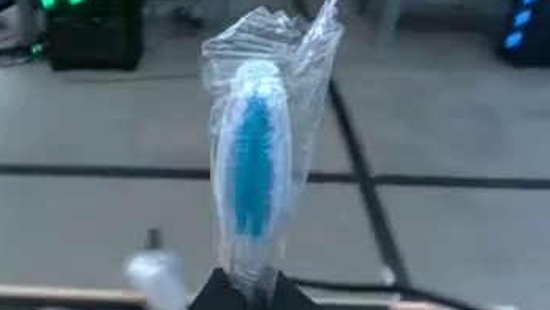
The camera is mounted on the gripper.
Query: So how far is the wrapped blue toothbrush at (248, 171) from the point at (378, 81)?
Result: Measured point to point, the wrapped blue toothbrush at (248, 171) and the point at (378, 81) are 2.840 metres apart.
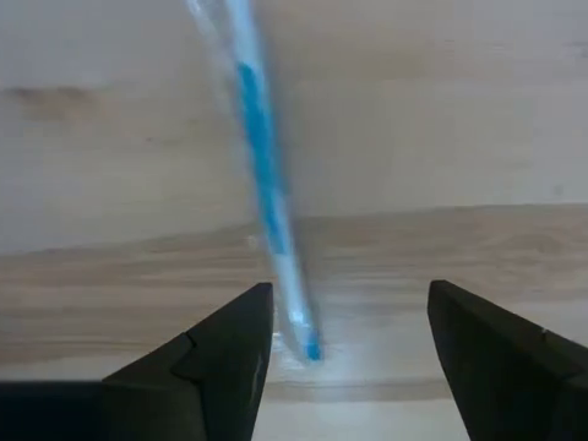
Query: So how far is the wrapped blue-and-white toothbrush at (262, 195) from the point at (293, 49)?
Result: Measured point to point, the wrapped blue-and-white toothbrush at (262, 195) and the point at (293, 49) are 0.048 metres apart.
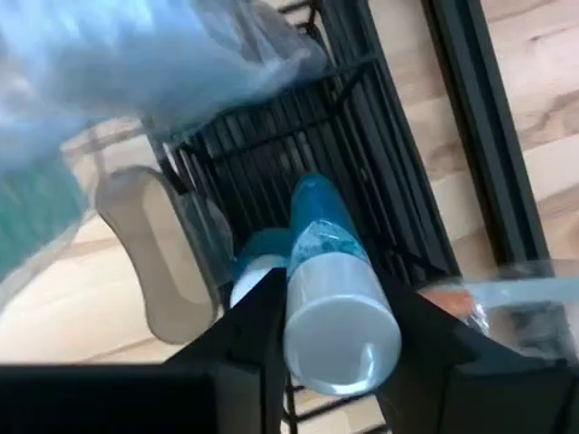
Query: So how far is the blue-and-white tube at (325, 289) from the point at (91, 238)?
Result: Measured point to point, the blue-and-white tube at (325, 289) and the point at (91, 238) are 0.180 metres apart.
